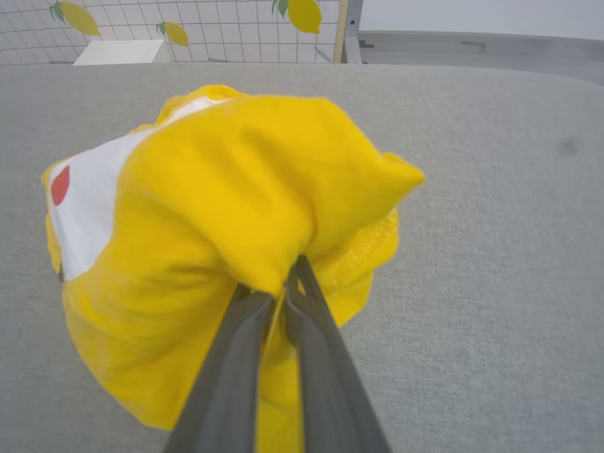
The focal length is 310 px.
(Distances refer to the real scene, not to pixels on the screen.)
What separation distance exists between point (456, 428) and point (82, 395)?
0.717 feet

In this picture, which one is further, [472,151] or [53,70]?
[53,70]

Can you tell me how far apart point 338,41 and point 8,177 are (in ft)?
2.550

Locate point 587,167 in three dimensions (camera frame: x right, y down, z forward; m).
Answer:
(0.249, -0.052, 0.290)

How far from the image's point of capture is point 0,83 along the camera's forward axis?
0.325 meters

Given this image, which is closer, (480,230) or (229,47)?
(480,230)

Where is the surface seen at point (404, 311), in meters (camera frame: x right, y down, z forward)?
(0.065, 0.055, 0.208)

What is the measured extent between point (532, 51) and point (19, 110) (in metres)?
1.310

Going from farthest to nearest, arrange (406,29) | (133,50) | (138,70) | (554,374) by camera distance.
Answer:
(406,29), (133,50), (138,70), (554,374)

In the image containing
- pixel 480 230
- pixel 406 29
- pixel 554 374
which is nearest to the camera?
pixel 554 374

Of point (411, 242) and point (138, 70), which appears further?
point (138, 70)

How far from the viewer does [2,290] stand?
0.195 meters

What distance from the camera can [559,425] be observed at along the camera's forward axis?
0.186 meters

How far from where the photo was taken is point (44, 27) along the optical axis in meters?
0.736

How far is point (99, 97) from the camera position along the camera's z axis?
0.308m

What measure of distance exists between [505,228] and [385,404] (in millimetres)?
158

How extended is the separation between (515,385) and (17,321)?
0.319 m

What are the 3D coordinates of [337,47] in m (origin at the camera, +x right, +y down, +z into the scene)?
(0.091, -0.461, 0.806)

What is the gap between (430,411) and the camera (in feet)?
0.601

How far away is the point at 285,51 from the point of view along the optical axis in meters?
0.813

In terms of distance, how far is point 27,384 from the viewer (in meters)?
0.172

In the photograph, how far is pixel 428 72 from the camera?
0.356 metres

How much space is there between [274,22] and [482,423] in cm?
85.3
